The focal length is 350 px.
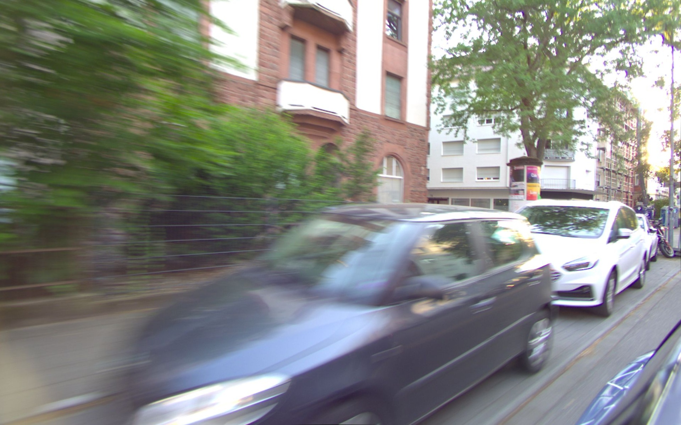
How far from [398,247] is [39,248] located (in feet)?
13.2

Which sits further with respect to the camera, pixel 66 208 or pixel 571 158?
pixel 571 158

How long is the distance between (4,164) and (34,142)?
848 mm

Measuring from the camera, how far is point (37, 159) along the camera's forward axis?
15.0ft

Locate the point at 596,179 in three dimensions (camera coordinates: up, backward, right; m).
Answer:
(2.97, -37.21, 27.50)

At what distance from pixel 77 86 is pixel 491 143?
122 ft

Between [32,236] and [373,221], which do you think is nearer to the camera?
[373,221]

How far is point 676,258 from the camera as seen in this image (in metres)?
11.3

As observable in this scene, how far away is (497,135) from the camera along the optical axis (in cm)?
3485

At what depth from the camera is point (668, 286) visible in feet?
23.0

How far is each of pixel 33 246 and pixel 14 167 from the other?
109cm

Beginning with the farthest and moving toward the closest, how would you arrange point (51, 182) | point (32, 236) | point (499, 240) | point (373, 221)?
point (32, 236)
point (51, 182)
point (499, 240)
point (373, 221)

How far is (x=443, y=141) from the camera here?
1481 inches

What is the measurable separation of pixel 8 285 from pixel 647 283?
10620mm

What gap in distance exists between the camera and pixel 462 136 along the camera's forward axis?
36.5 meters

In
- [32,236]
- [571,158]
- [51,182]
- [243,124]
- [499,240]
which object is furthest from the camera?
[571,158]

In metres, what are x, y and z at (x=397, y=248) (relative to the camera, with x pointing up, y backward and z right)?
(-0.44, -4.06, 0.70)

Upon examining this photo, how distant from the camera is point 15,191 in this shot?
3924 millimetres

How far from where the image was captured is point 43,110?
3.51 metres

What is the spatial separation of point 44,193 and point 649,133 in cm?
4991

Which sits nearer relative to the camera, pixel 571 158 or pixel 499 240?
pixel 499 240

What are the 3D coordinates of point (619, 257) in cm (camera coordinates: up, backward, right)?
(-67, -498, 401)

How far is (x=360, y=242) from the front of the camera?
361 cm
